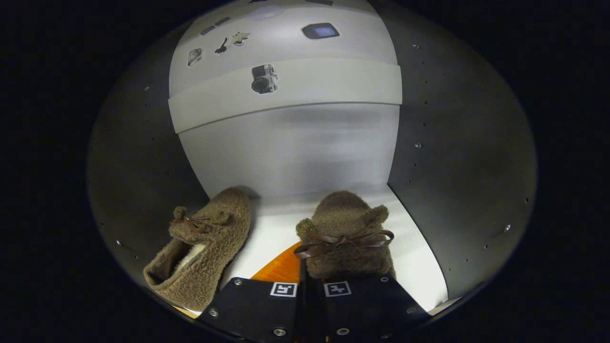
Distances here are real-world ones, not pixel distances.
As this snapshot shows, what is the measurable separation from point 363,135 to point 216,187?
29.2 centimetres

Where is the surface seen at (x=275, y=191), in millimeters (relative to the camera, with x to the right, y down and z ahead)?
(-60, 28, 275)

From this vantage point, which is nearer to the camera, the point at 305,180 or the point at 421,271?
the point at 421,271

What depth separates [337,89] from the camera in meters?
0.183

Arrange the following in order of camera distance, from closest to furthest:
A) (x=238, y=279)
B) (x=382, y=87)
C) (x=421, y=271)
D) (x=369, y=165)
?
1. (x=238, y=279)
2. (x=421, y=271)
3. (x=382, y=87)
4. (x=369, y=165)

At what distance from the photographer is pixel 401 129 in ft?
0.667

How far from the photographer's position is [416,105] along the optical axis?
5.96 inches

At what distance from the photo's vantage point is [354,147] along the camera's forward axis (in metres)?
0.243

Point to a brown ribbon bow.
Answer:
(343, 241)

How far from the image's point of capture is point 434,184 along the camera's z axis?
145mm

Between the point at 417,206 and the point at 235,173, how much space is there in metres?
0.299

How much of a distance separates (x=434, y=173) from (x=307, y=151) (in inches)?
7.38

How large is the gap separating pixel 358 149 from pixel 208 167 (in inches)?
10.48

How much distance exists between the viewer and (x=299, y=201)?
260 millimetres

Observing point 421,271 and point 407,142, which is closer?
point 421,271

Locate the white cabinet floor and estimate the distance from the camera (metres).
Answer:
[419,257], 0.133 metres

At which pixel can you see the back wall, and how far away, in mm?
(290, 152), 241 mm

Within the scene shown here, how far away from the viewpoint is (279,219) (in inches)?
8.89

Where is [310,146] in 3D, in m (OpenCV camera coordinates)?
(0.001, -0.055, 0.238)

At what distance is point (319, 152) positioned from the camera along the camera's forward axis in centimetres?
24.5
